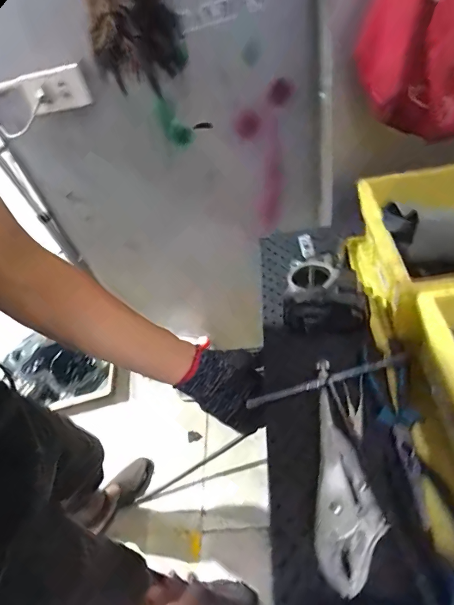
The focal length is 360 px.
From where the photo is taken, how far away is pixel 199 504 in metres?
1.10

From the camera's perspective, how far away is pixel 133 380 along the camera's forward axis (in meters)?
1.40

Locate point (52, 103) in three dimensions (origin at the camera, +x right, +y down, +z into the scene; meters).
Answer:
(-0.323, -0.368, 0.657)

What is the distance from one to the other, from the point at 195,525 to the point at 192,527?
1.2 cm

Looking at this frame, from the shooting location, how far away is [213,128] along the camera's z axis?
75.5 cm

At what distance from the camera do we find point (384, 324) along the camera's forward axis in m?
0.46

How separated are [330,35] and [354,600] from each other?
0.64 meters

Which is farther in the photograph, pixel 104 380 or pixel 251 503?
pixel 104 380

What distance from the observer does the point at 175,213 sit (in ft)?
3.19

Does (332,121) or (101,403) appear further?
(101,403)

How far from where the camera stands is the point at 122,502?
43.93 inches

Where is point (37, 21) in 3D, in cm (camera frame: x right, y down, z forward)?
(-31.3, -46.5, 59.0)

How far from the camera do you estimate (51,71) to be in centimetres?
63.0

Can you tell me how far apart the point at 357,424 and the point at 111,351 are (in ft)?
0.94

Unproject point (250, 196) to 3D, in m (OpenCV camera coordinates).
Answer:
(0.054, -0.242, 0.814)

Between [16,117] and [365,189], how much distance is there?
64.3cm

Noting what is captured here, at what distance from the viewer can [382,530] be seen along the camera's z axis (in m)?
0.31

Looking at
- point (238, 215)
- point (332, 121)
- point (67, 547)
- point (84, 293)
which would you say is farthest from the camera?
point (238, 215)

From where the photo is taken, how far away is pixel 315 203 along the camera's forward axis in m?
0.69

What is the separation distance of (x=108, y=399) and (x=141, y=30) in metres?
1.17

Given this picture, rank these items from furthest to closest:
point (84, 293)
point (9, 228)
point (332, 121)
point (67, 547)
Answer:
point (332, 121)
point (67, 547)
point (84, 293)
point (9, 228)

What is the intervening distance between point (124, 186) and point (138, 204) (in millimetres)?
58
